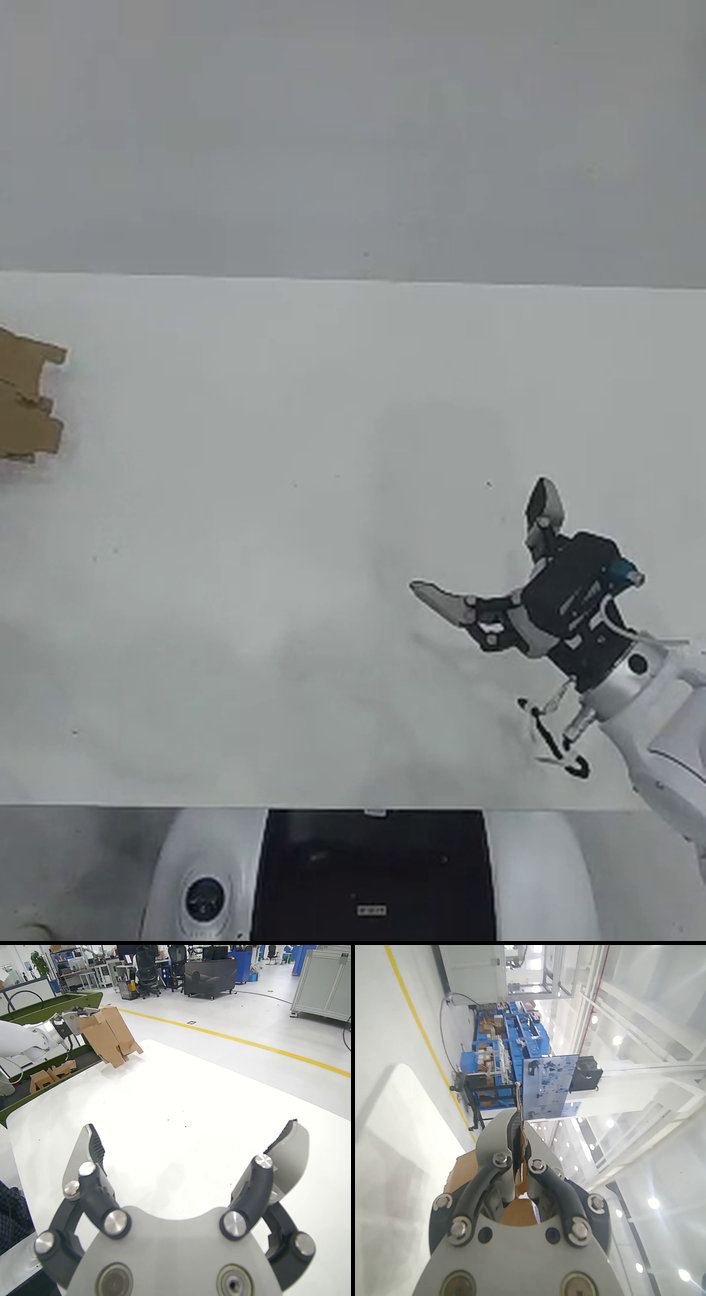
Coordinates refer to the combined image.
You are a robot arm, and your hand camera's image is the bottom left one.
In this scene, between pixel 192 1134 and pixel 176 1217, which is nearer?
pixel 176 1217

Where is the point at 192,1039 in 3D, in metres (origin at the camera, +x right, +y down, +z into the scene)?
(0.217, -1.079, 2.048)

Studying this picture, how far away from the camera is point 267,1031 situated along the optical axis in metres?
2.012

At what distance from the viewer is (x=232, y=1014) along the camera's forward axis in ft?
8.301

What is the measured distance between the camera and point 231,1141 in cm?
33.9

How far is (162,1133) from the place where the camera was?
0.375 metres

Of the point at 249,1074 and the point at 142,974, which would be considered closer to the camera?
the point at 249,1074

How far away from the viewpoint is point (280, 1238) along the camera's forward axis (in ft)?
0.222

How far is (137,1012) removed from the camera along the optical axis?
3039mm

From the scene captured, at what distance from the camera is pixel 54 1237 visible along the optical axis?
0.214 feet

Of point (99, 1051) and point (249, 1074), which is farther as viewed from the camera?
point (249, 1074)

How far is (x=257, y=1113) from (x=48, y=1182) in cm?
49.0

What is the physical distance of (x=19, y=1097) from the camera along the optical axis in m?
0.762

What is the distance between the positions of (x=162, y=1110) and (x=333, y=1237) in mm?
405

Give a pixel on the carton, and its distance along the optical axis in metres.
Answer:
(108, 1038), 0.507 metres

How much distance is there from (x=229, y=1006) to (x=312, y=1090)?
2.467 m

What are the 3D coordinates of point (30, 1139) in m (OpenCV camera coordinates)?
(-0.372, 0.049, 0.404)

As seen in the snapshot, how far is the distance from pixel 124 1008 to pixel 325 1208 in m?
4.167
